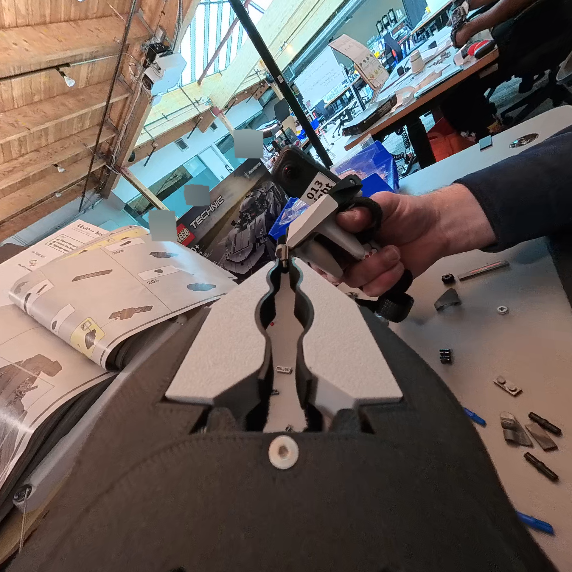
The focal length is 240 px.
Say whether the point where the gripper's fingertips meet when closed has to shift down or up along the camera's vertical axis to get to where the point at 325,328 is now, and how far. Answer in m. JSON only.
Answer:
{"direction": "down", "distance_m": 0.030}

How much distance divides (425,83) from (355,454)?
70.89 inches

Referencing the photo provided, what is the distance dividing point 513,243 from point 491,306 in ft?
0.21

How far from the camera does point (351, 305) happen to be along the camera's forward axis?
0.10 m

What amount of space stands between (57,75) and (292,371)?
5442mm

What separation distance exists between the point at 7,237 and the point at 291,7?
24.061 feet

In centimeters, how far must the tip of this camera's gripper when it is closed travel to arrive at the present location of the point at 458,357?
20.9

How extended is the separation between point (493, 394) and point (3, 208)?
6771mm

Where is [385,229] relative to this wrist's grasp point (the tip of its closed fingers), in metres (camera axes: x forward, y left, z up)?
(0.085, -0.098, 0.040)

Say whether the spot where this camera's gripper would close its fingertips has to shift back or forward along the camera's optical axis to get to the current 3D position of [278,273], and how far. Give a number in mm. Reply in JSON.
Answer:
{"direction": "back", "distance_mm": 27}

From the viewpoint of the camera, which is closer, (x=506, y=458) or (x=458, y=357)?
(x=506, y=458)

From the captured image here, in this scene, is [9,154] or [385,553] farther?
[9,154]

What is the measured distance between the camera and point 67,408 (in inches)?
9.06

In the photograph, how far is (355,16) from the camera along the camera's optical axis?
192.46 inches

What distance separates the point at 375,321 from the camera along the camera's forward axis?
8.8 cm

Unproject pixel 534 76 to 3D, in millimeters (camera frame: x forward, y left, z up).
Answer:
(1335, -1379, 1167)

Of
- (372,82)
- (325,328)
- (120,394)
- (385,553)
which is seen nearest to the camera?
(385,553)

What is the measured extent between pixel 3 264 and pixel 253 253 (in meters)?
0.43

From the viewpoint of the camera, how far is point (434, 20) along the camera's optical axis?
4.23 m

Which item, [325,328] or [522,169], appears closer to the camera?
[325,328]

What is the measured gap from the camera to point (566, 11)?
1089mm

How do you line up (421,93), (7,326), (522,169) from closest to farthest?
(522,169), (7,326), (421,93)

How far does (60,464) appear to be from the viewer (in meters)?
0.22

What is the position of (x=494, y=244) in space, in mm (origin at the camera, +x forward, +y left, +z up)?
(242, -210, 42)

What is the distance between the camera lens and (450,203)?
238mm

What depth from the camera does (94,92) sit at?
13.419 ft

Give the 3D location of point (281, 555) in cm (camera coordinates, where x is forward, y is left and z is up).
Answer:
(3.7, 0.1, -4.2)
